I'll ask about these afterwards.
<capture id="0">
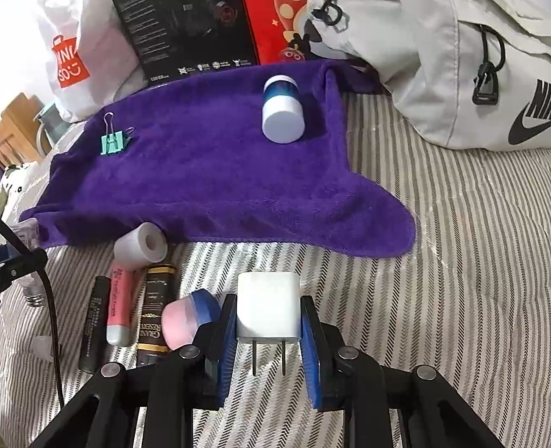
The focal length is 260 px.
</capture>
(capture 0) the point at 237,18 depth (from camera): 26.5 centimeters.
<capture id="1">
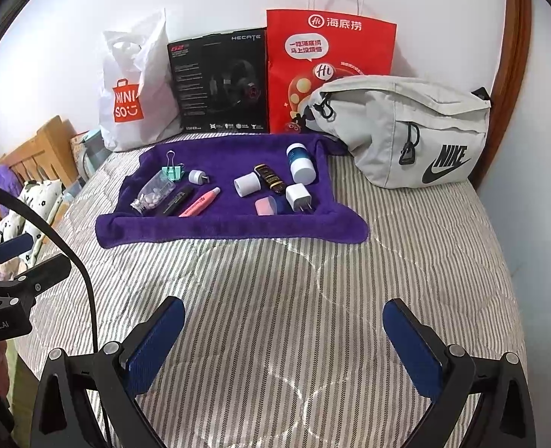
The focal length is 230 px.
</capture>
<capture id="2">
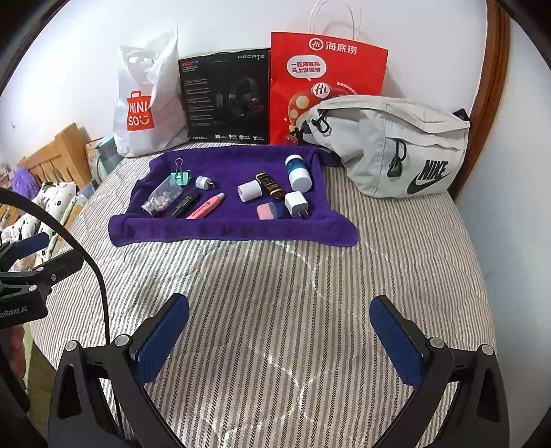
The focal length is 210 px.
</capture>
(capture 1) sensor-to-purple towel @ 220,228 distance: 28.8 centimeters.
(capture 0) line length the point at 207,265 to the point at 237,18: 31.8 centimeters.
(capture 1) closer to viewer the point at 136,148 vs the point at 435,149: The point at 435,149.
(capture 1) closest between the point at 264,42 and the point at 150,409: The point at 150,409.
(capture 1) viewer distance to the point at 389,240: 29.2 centimeters.
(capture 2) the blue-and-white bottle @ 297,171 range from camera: 34.5 centimeters.
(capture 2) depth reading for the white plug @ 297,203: 31.0 centimeters.
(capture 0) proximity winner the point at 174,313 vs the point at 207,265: The point at 174,313.
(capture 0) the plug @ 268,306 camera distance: 9.9 centimeters.
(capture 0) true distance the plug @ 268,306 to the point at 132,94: 47.2 centimeters.
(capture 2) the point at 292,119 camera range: 39.6 centimeters.
